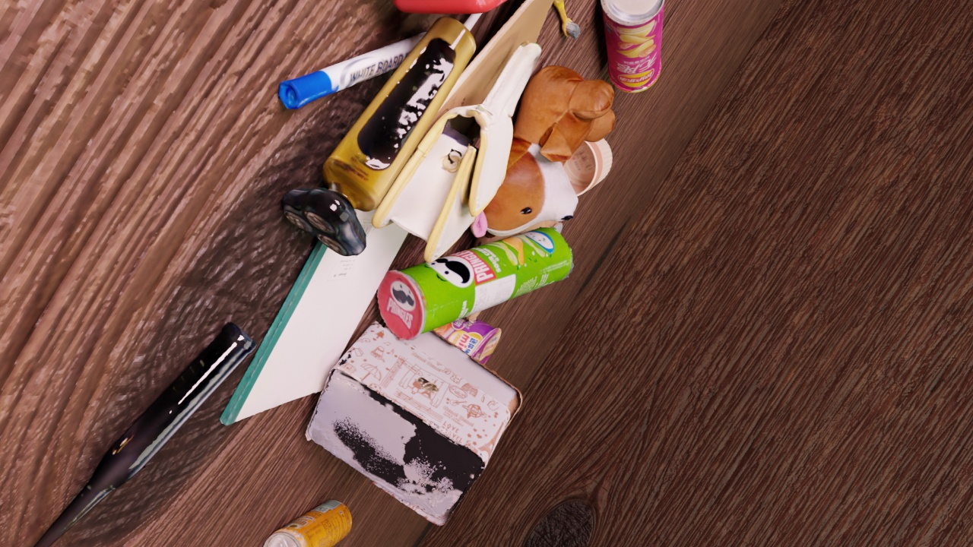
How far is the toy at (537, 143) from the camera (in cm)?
73.8
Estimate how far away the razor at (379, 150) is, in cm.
44.7
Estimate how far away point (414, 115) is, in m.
0.49
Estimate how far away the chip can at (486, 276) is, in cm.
75.5
